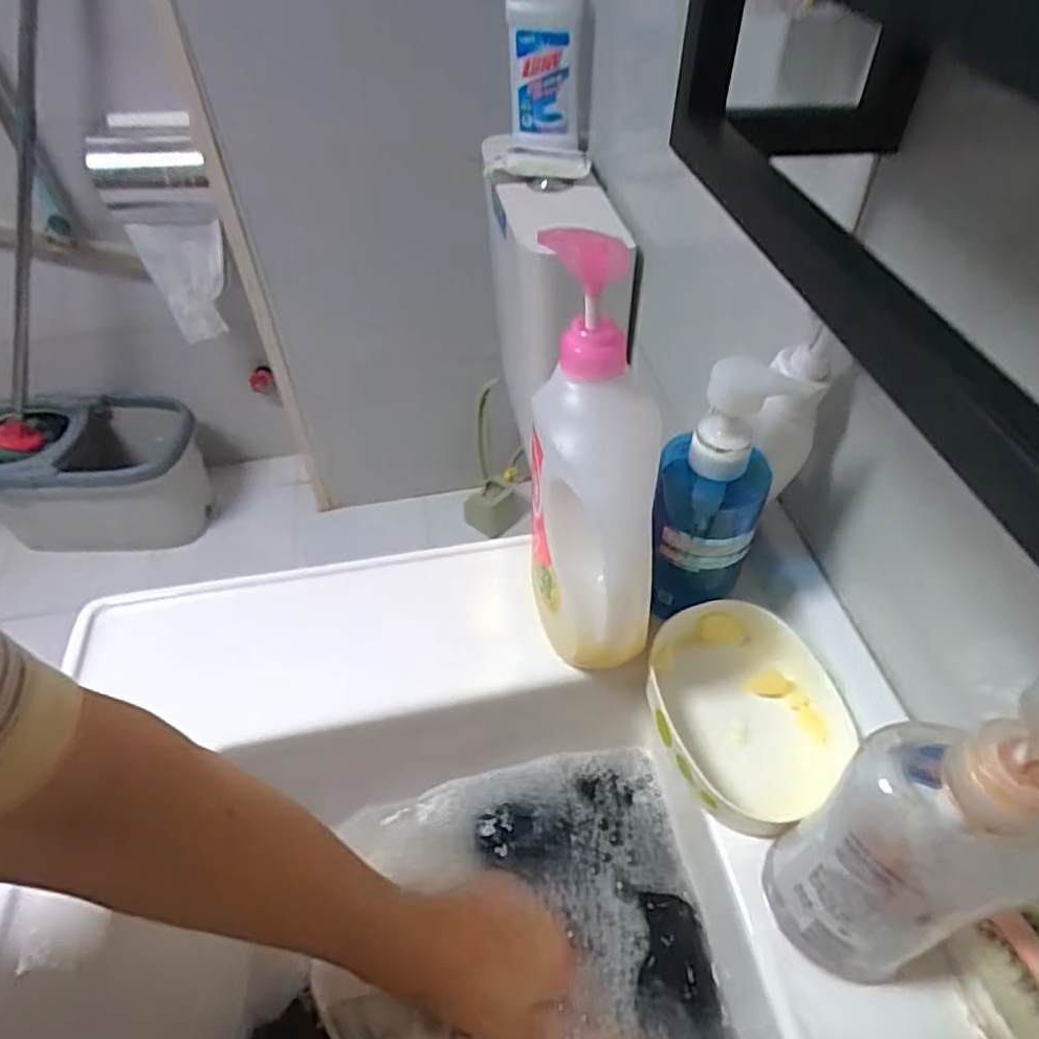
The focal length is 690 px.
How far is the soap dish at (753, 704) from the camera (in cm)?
43.0
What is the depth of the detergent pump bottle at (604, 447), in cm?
39.1
